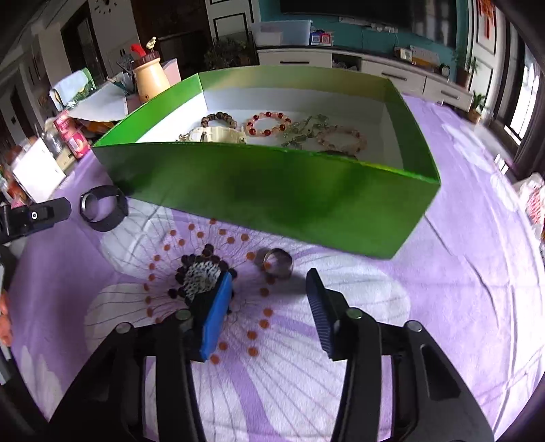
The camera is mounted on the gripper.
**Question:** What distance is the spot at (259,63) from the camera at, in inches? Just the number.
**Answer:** 54.4

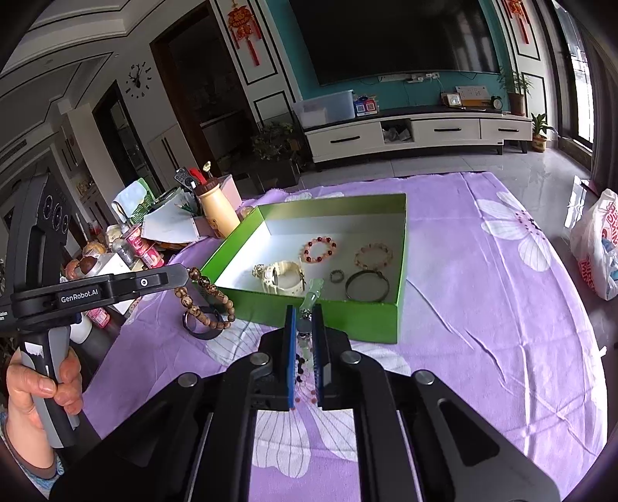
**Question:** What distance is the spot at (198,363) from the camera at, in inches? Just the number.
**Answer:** 11.2

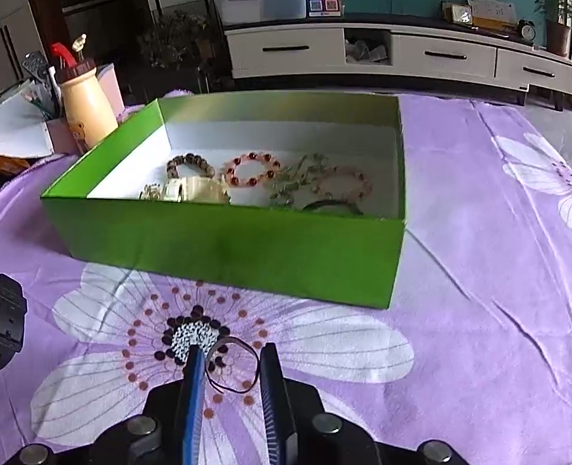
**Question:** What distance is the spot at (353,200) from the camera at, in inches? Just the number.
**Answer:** 12.6

